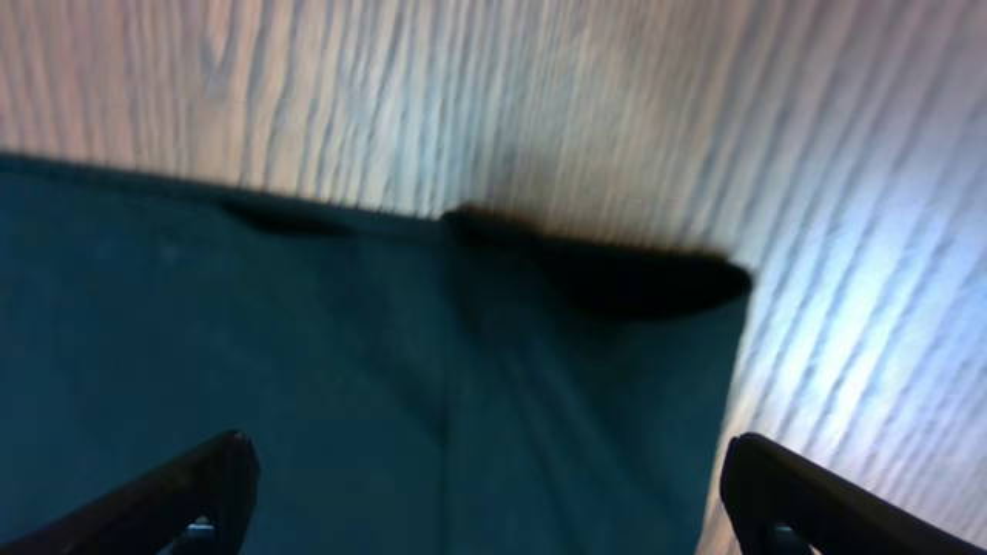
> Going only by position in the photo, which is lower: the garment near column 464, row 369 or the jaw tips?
the jaw tips
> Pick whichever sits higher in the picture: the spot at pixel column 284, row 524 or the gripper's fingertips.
the gripper's fingertips
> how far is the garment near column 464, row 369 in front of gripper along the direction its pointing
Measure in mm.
86 mm
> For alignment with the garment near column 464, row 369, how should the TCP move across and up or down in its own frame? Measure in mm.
10 mm to the left / 40 mm down
